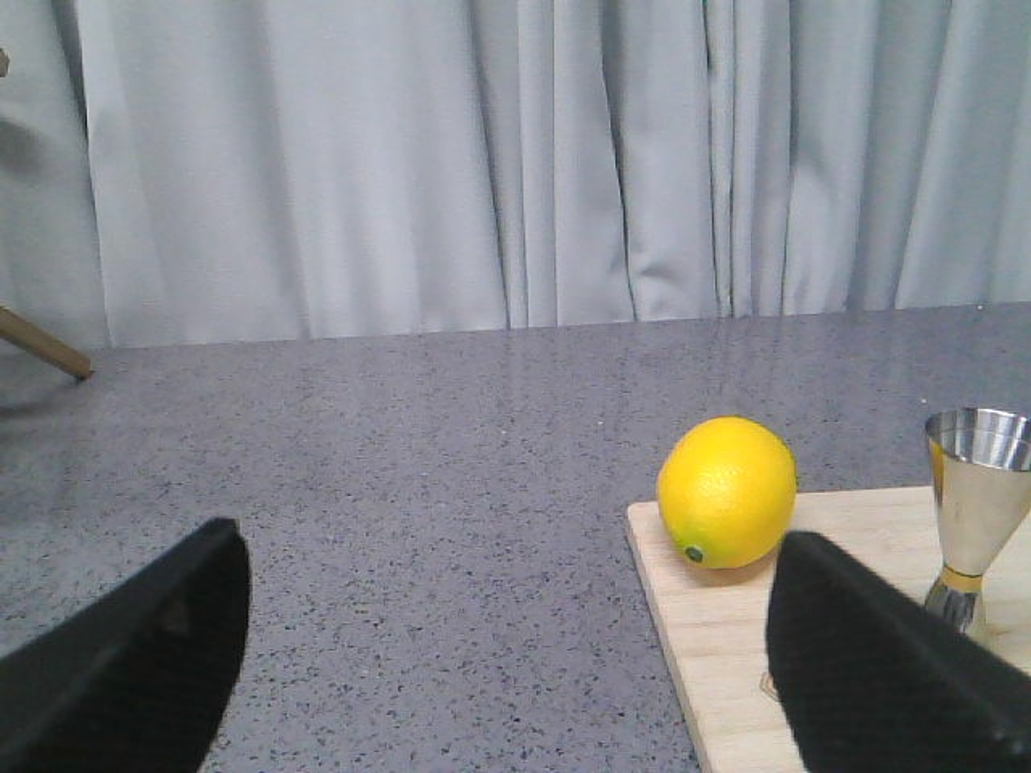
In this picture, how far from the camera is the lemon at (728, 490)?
15 inches
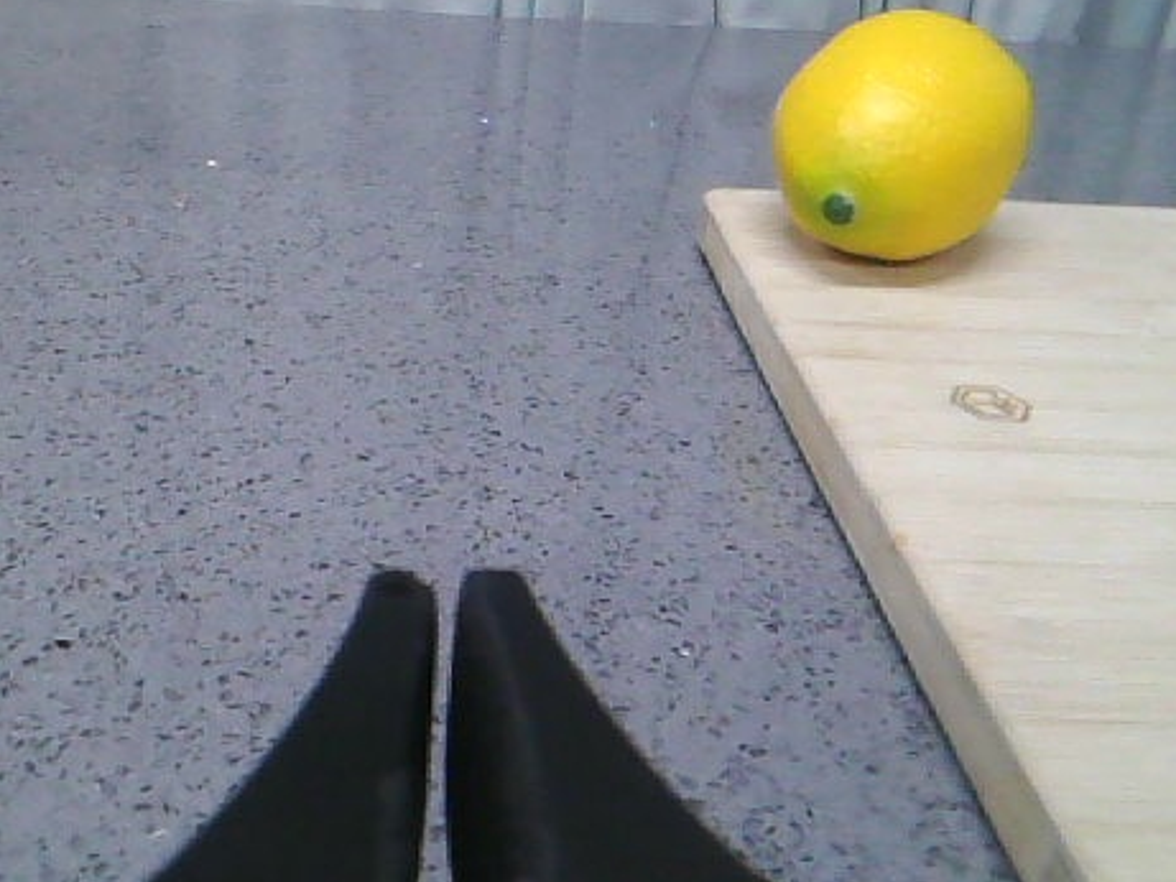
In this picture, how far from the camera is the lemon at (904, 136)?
13 inches
